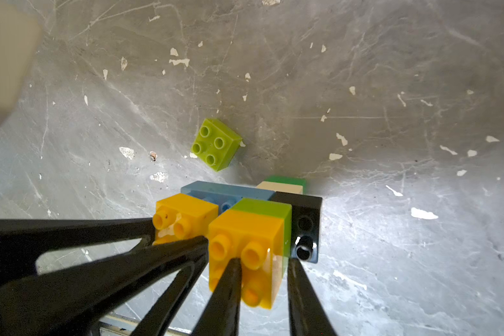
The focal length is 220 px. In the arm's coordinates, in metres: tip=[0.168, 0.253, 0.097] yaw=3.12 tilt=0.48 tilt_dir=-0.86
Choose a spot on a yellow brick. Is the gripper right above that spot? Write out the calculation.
Yellow brick: at (246, 235)
Spot straight below the gripper: (263, 269)
Offset right in the picture ≈ -0.005 m
Offset up in the picture ≈ 0.016 m
Picture right, in the arm's axes = (cos(yaw), sin(yaw)) = (cos(3.12), sin(3.12)) = (-1.000, 0.022)
Picture up, in the arm's axes = (-sin(yaw), cos(yaw)) = (-0.022, -1.000)
Move = offset right × picture right + offset up × picture up = -0.005 × (-1.000, 0.022) + 0.016 × (-0.022, -1.000) = (0.005, -0.016) m
Target = tip + move = (0.168, 0.253) + (0.005, -0.016) = (0.173, 0.237) m
Length of the move = √(0.005² + (-0.016)²) = 0.017 m
Lined up (within 0.02 m)? 0.017 < 0.02, so yes
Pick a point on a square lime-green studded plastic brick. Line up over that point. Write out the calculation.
Square lime-green studded plastic brick: at (216, 144)
Spot straight below the gripper: (263, 269)
Offset right in the picture ≈ -0.065 m
Offset up in the picture ≈ 0.042 m
Picture right, in the arm's axes = (cos(yaw), sin(yaw)) = (cos(3.12), sin(3.12)) = (-1.000, 0.022)
Picture up, in the arm's axes = (-sin(yaw), cos(yaw)) = (-0.022, -1.000)
Move = offset right × picture right + offset up × picture up = -0.065 × (-1.000, 0.022) + 0.042 × (-0.022, -1.000) = (0.064, -0.043) m
Target = tip + move = (0.168, 0.253) + (0.064, -0.043) = (0.232, 0.210) m
Length of the move = √(0.064² + (-0.043)²) = 0.077 m
Lined up before moving (within 0.02 m)? 0.077 ≥ 0.02, so no
